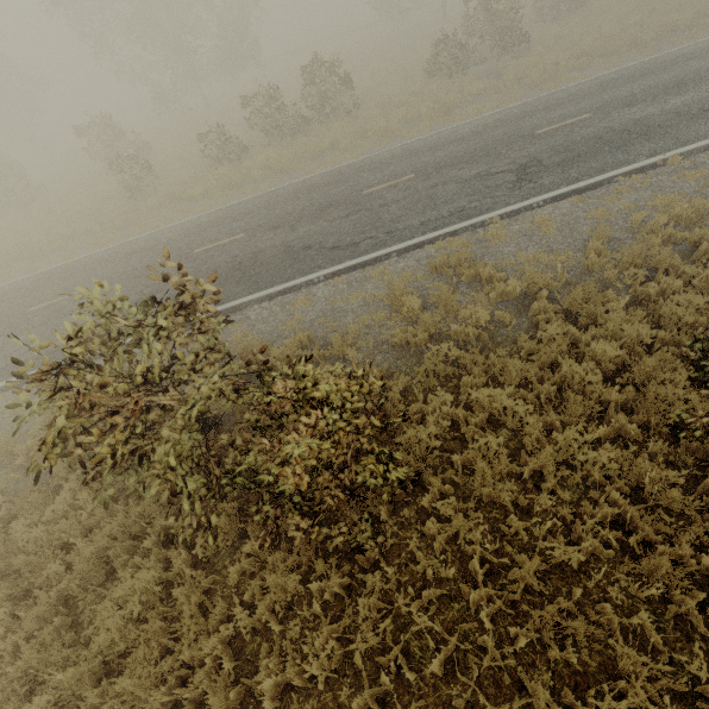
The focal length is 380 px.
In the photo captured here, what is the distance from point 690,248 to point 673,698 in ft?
24.2

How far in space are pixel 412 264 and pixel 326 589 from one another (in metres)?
7.04

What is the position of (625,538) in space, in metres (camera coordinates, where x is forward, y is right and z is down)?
(4.58, 3.19, 2.16)

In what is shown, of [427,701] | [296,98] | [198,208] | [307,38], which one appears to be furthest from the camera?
[307,38]

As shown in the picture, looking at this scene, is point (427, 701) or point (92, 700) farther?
point (92, 700)

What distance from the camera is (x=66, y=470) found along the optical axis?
274 inches

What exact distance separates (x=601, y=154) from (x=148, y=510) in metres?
13.4

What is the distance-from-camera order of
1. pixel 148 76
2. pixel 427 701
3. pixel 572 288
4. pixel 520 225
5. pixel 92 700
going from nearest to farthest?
pixel 427 701, pixel 92 700, pixel 572 288, pixel 520 225, pixel 148 76

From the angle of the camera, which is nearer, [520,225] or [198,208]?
[520,225]

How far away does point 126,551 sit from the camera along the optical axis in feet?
19.5

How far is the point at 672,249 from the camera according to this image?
751 centimetres

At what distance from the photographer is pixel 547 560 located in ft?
15.3

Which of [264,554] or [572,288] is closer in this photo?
[264,554]

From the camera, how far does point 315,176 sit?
14683mm

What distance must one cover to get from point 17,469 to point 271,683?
7057 mm

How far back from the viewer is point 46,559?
602 cm

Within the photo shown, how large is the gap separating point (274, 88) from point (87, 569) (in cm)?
2025

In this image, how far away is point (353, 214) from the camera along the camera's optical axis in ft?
37.3

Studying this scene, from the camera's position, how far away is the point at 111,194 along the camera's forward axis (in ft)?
70.9

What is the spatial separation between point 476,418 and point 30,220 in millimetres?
26760

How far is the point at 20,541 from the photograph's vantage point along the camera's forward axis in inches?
234

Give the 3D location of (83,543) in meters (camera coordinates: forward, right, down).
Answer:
(6.11, -4.36, 3.03)
